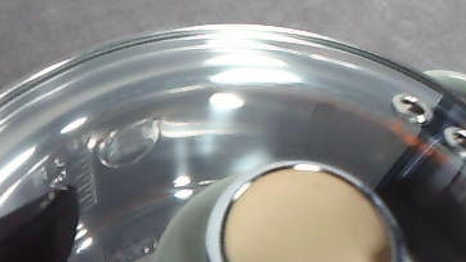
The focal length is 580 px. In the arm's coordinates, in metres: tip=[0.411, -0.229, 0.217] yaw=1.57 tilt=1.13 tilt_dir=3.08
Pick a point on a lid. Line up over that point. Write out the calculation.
Lid: pixel (136, 123)
Going straight down, the gripper lands at: (271, 220)
Error right in the image ≈ -0.046 m
Error up in the image ≈ 0.075 m
Image right, in the arm's axes = (cos(yaw), sin(yaw)) = (cos(1.57), sin(1.57)) = (0.001, 1.000)
Image up, in the arm's axes = (-sin(yaw), cos(yaw)) = (-1.000, 0.001)
Move = error right × image right + error up × image up = -0.046 × (0.001, 1.000) + 0.075 × (-1.000, 0.001) = (-0.075, -0.046) m
Target = tip + move = (0.411, -0.229) + (-0.075, -0.046) = (0.336, -0.275) m
Distance to move = √((-0.075)² + (-0.046)²) = 0.088 m
Lined up to begin with (within 0.02 m)? 0.088 ≥ 0.02, so no
